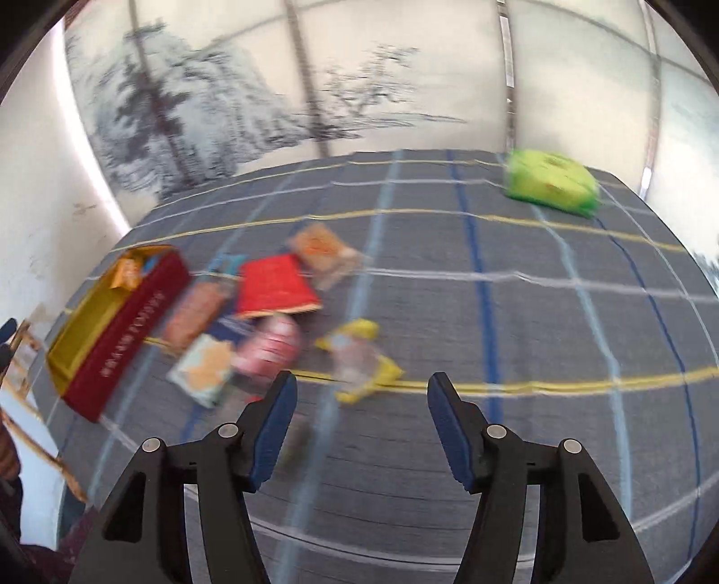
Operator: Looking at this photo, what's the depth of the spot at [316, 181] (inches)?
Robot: Roughly 17.9 inches from the viewpoint.
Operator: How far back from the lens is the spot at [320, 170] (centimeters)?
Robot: Close to 49.7 centimeters.
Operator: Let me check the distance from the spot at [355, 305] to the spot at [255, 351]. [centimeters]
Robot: ~9.2 centimeters
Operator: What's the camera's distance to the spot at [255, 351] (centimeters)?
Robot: Looks like 17.3 centimeters.
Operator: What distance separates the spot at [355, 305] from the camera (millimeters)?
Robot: Looks like 230 millimeters.
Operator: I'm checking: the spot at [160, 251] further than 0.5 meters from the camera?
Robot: No
